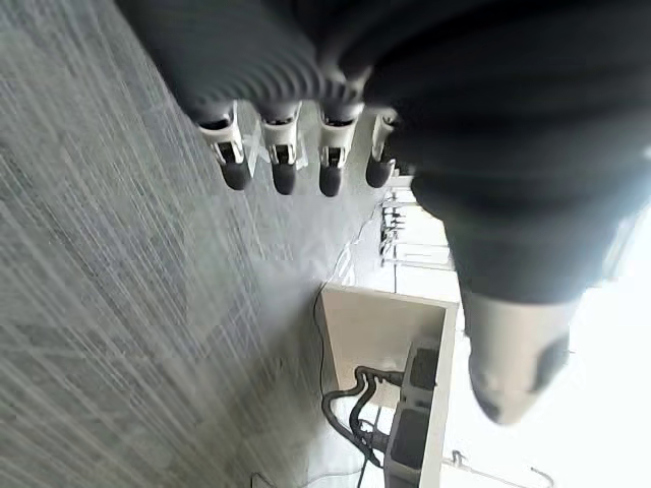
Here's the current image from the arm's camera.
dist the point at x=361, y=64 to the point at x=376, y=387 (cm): 165.3
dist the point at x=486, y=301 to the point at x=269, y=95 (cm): 7.0
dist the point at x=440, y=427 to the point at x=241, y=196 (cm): 102.1
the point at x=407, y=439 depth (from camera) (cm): 115.2
